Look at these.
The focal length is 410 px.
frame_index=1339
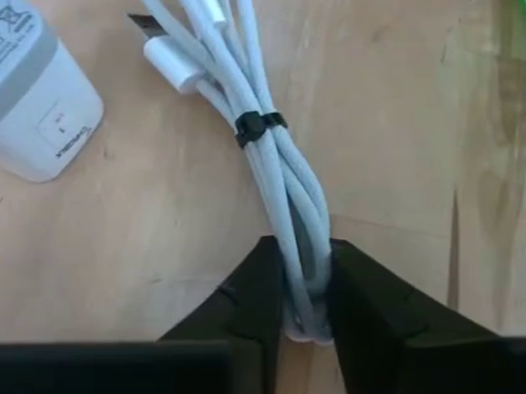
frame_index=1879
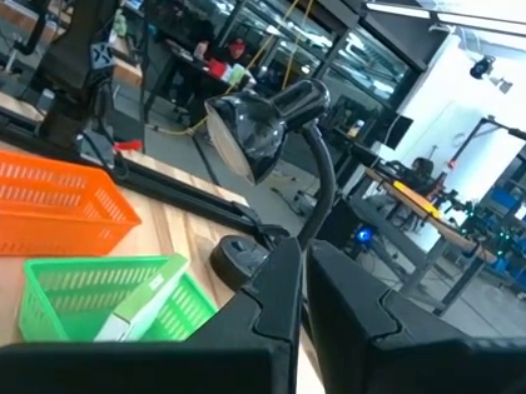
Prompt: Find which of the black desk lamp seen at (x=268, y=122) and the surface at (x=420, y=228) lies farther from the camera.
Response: That's the surface at (x=420, y=228).

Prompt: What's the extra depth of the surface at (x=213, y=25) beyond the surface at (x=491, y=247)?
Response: Looks like 52.6 cm.

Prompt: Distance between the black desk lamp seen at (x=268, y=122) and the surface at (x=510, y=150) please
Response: approx 387.5 cm

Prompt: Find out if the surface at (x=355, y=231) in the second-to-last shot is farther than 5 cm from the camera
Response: Yep.

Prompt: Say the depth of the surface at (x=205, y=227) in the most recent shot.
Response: Somewhere near 68.1 cm.

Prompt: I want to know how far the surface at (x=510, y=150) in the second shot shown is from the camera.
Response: The camera is 365.0 cm from the surface at (x=510, y=150) in the second shot shown.

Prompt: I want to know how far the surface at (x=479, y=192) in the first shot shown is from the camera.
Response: Close to 11.0 cm.

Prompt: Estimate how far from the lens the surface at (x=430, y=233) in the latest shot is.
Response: The depth is 334.0 cm.

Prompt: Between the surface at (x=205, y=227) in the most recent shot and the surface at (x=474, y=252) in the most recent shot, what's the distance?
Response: Just about 303.6 cm.

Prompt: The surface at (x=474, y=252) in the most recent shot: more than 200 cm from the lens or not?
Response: Yep.

